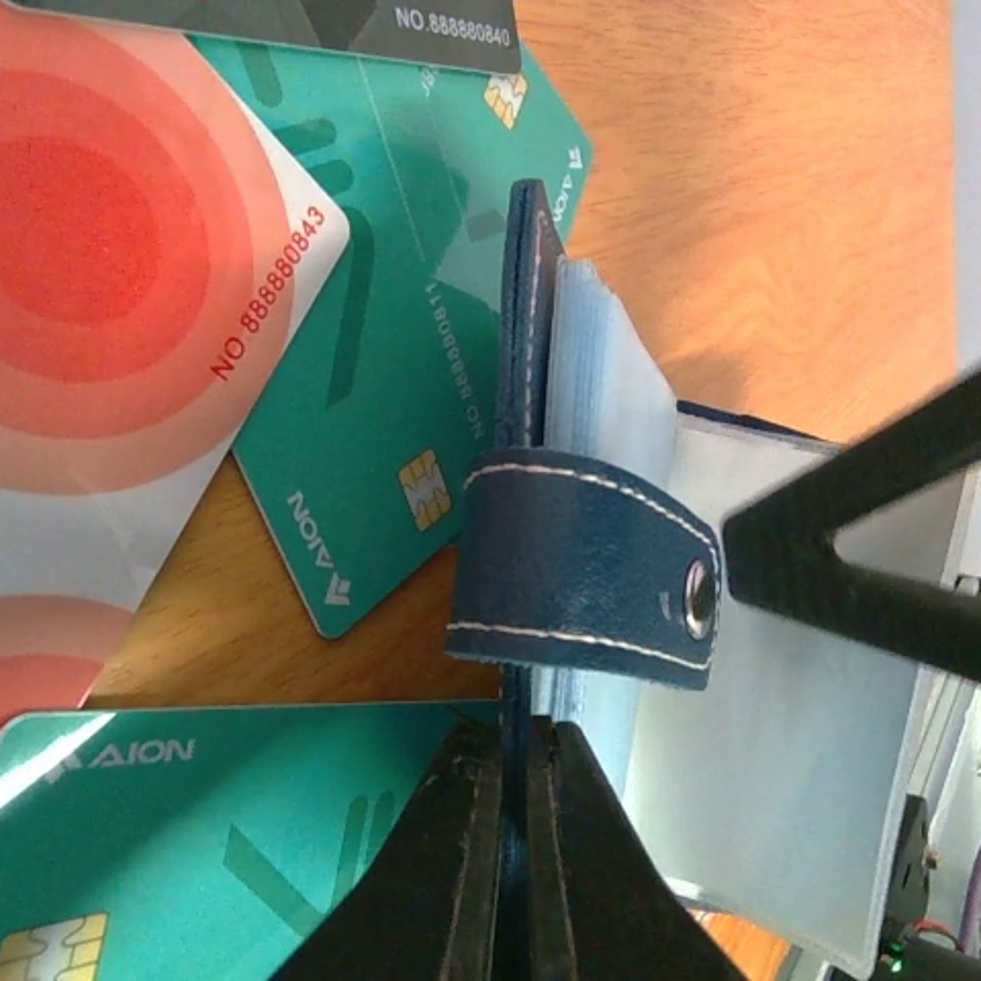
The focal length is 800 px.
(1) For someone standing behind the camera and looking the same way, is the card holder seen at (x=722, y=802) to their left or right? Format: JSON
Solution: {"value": "right"}
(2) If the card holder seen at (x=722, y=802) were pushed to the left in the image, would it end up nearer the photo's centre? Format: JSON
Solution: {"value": "yes"}
